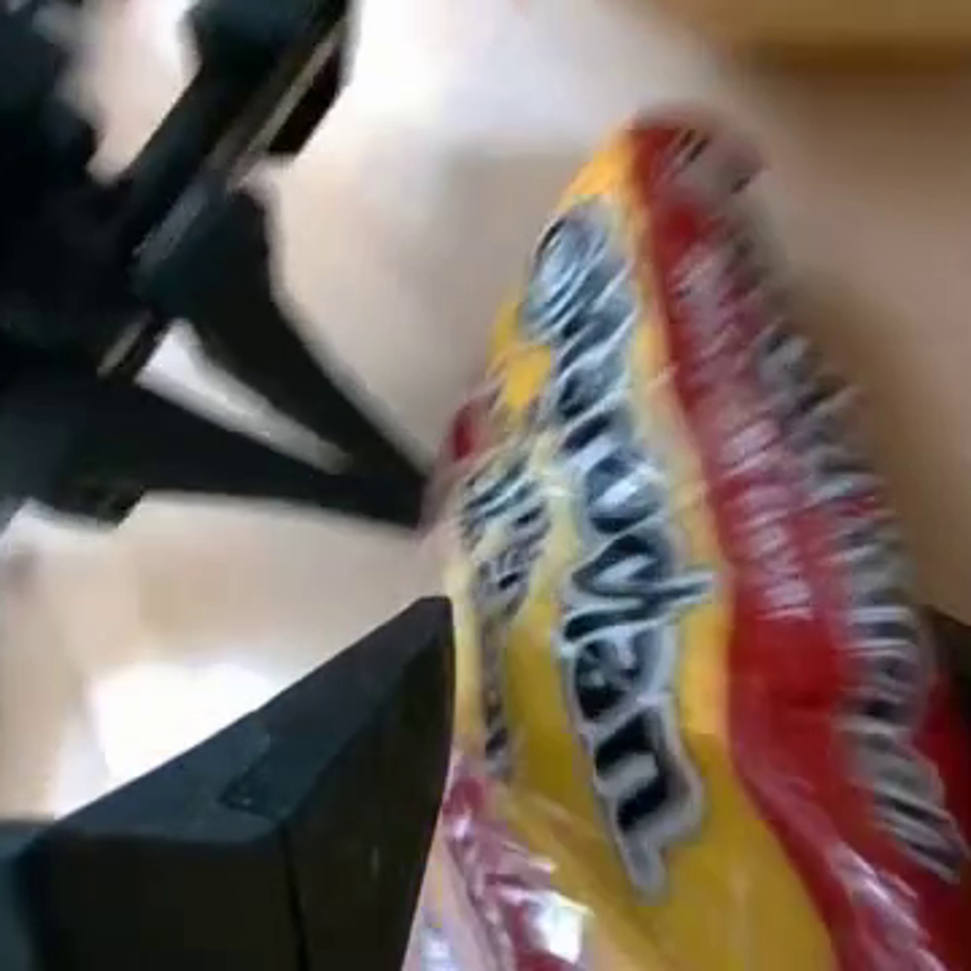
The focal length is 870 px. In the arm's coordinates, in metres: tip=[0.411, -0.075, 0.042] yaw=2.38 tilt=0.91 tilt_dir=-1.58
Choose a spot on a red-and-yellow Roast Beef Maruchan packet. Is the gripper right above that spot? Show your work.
Red-and-yellow Roast Beef Maruchan packet: at (592, 861)
Where the gripper would land: (657, 635)
Gap right in the image ~ 0.002 m
Gap up in the image ~ -0.025 m
Image right, in the arm's axes = (cos(yaw), sin(yaw)) = (cos(2.38), sin(2.38)) = (-0.724, 0.690)
Image up, in the arm's axes = (-sin(yaw), cos(yaw)) = (-0.690, -0.724)
Move = gap right * image right + gap up * image up = 0.002 * (-0.724, 0.690) + (-0.025) * (-0.690, -0.724) = (0.016, 0.019) m
Target = tip + move = (0.411, -0.075) + (0.016, 0.019) = (0.427, -0.056) m
Length of the move = sqrt(0.016**2 + 0.019**2) = 0.025 m
Lined up (within 0.02 m)? 0.025 >= 0.02, so no
